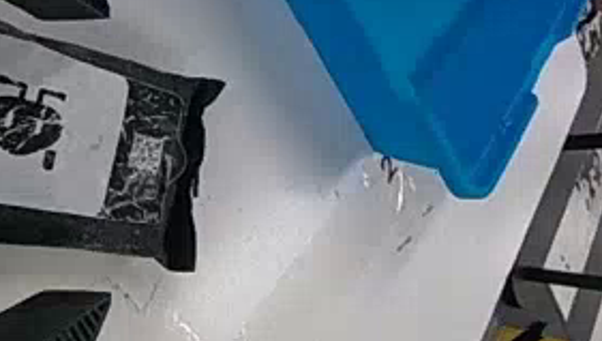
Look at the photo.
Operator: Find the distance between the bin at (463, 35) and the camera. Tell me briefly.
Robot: The camera sees the bin at (463, 35) at a depth of 0.396 m.
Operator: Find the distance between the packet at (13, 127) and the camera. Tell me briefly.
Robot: The camera sees the packet at (13, 127) at a depth of 0.156 m.
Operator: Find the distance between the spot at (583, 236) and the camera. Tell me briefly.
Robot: The camera sees the spot at (583, 236) at a depth of 2.620 m.
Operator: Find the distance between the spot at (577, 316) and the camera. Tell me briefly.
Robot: The camera sees the spot at (577, 316) at a depth of 2.520 m.
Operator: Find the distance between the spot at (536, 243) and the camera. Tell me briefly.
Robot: The camera sees the spot at (536, 243) at a depth of 2.238 m.
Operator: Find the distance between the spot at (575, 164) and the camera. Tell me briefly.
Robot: The camera sees the spot at (575, 164) at a depth of 2.587 m.
